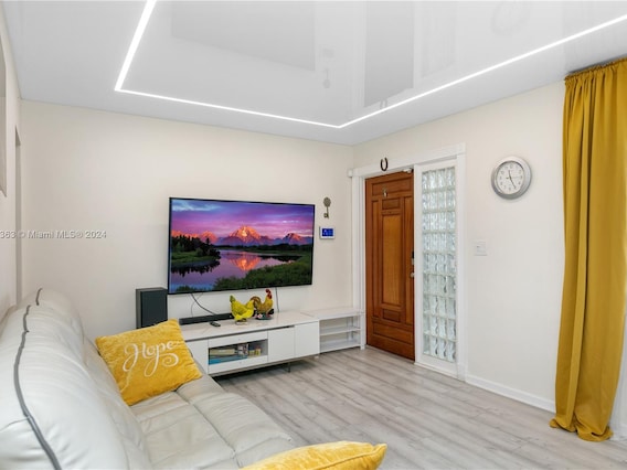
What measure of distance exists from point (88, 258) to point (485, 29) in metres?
3.58

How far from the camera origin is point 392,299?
4.77 meters

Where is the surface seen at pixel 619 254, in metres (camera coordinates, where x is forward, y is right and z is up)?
(2.65, 2.04, -0.13)

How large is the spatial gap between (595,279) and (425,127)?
2.20 m

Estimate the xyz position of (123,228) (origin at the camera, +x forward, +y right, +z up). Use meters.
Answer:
(3.80, -1.79, 0.06)

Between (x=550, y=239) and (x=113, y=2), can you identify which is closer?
(x=113, y=2)

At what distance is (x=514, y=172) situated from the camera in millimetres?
3401

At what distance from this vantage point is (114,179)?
3769mm

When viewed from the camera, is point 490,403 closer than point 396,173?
Yes

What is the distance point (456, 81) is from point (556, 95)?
2.64 feet

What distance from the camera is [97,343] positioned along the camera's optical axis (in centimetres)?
242

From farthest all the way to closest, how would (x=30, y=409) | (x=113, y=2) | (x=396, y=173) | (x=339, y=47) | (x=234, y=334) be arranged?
1. (x=396, y=173)
2. (x=234, y=334)
3. (x=339, y=47)
4. (x=113, y=2)
5. (x=30, y=409)

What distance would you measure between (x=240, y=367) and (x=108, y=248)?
166cm

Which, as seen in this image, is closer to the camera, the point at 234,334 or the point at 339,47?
the point at 339,47

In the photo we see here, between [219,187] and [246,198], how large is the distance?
1.09ft

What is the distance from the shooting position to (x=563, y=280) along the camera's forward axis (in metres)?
2.99

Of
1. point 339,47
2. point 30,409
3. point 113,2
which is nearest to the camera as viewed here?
point 30,409

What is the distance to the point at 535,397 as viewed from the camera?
10.6 feet

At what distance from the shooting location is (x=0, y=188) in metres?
1.81

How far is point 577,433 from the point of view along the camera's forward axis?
2.77 metres

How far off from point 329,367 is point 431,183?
2.25 m

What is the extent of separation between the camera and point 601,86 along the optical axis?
2.79 meters

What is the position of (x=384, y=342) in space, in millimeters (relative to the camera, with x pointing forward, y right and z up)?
(4873, 865, -1308)
